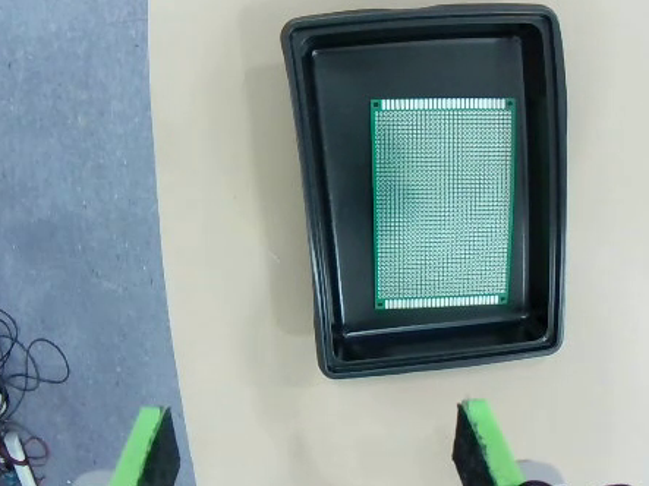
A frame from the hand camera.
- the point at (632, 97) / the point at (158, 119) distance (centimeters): 27.5
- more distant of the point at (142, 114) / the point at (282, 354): point at (142, 114)
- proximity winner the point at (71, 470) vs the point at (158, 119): point at (158, 119)
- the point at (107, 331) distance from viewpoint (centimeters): 128.1
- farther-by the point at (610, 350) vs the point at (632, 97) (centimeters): 4.5
